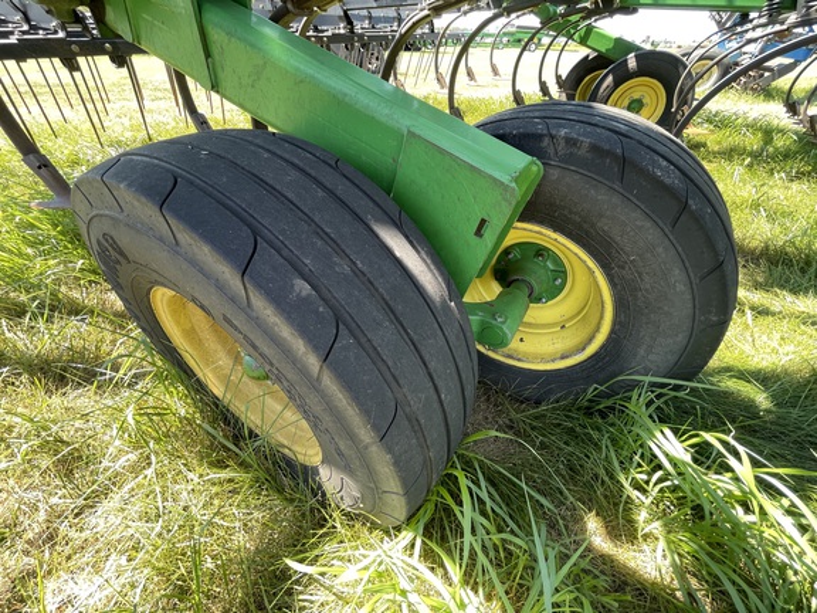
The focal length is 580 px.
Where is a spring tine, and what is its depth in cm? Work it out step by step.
Pixel: (138, 94)
Edges: (128, 57), (149, 139)
Size in pixels = √((149 - 128)² + (139 - 57)²) = 85 px
Actual size ≈ 29.5 cm
Depth = focal length × actual size / size in pixels = 580 × 29.5 / 85 = 201.3 cm
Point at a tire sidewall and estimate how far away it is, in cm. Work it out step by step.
Pixel: (256, 337)
Edges: (91, 217), (380, 478)
Size in pixels = √((380 - 91)² + (478 - 217)²) = 389 px
Actual size ≈ 64.3 cm
Depth = focal length × actual size / size in pixels = 580 × 64.3 / 389 = 95.9 cm
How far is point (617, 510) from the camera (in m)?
1.188
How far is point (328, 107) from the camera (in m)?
1.009
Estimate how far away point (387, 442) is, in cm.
89.5
